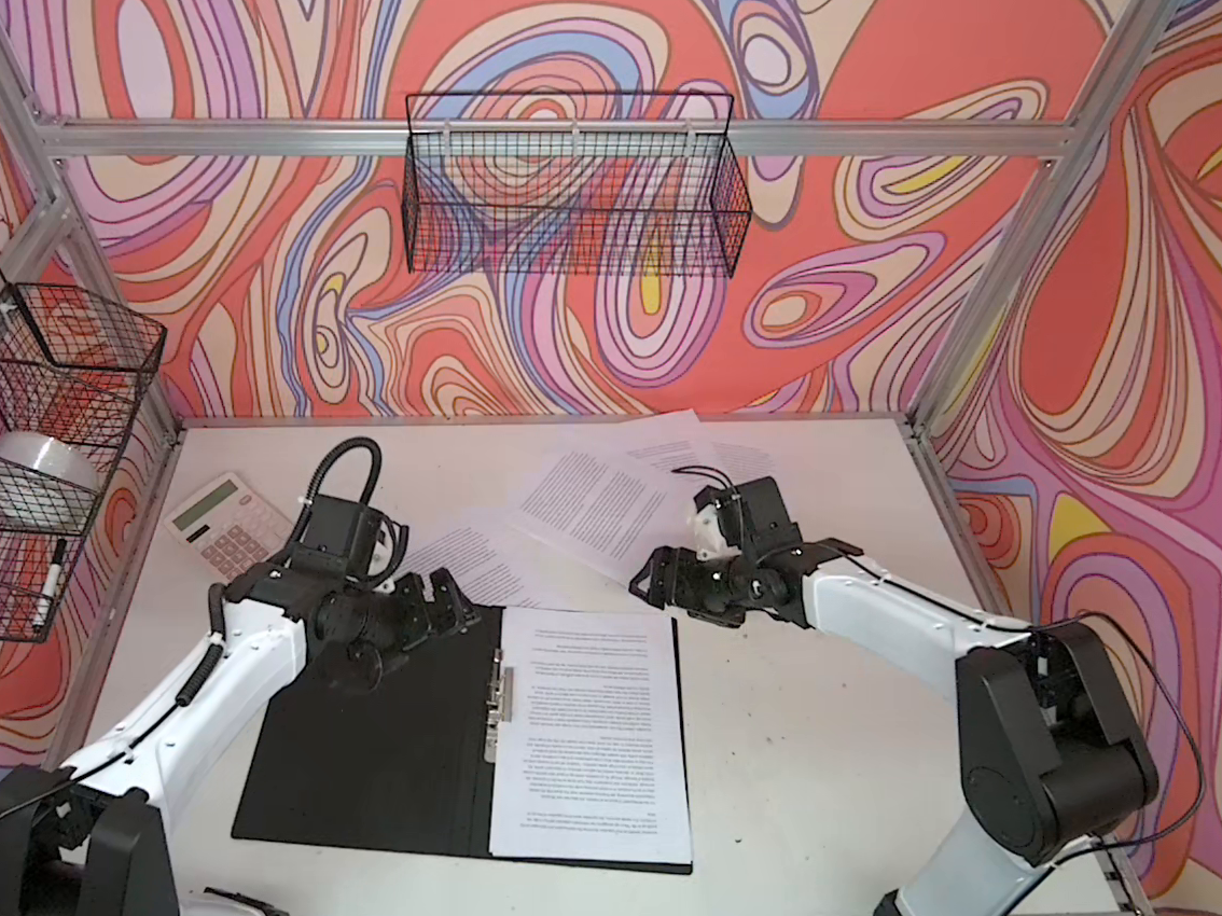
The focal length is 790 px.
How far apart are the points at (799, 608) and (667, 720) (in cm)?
29.5
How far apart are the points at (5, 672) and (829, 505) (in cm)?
107.0
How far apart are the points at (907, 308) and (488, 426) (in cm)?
64.2
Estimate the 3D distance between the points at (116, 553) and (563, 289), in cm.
73.4
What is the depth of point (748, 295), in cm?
112.4
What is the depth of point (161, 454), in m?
1.247
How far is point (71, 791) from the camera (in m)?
0.440
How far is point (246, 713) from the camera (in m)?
0.537
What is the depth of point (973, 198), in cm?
101.2
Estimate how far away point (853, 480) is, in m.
1.176
